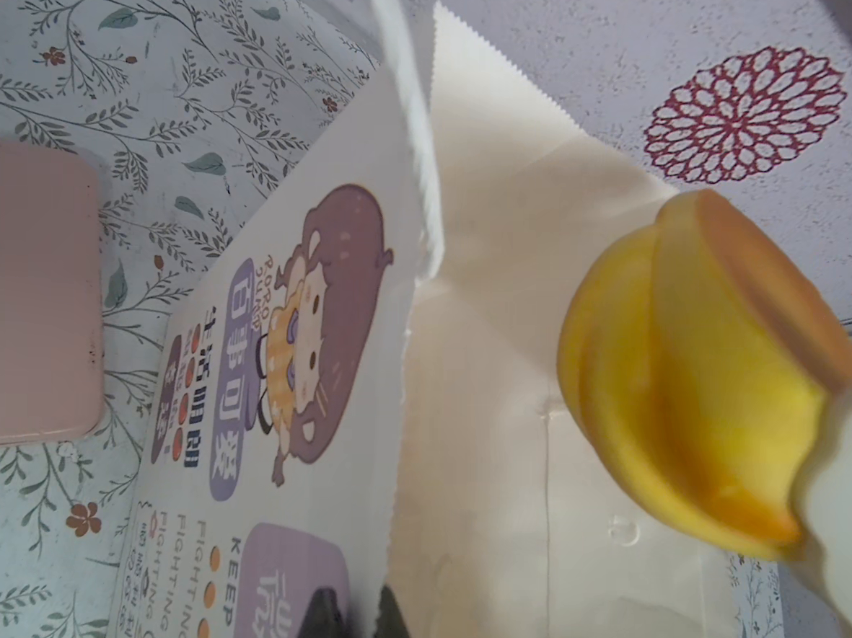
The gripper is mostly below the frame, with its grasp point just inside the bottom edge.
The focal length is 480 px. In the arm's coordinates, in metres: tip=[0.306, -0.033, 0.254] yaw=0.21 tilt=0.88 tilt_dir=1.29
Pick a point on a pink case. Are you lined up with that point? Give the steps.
Pink case: at (29, 334)
Going straight down, the gripper lands at: (152, 531)
Offset right in the image ≈ -0.078 m
Offset up in the image ≈ 0.101 m
Image right, in the arm's axes = (cos(yaw), sin(yaw)) = (cos(0.21), sin(0.21)) = (0.978, 0.208)
Image up, in the arm's axes = (-sin(yaw), cos(yaw)) = (-0.208, 0.978)
Move = offset right × image right + offset up × image up = -0.078 × (0.978, 0.208) + 0.101 × (-0.208, 0.978) = (-0.097, 0.083) m
Target = tip + move = (0.306, -0.033) + (-0.097, 0.083) = (0.209, 0.050) m
Length of the move = √((-0.097)² + 0.083²) = 0.128 m
Lined up (within 0.02 m)? 0.128 ≥ 0.02, so no
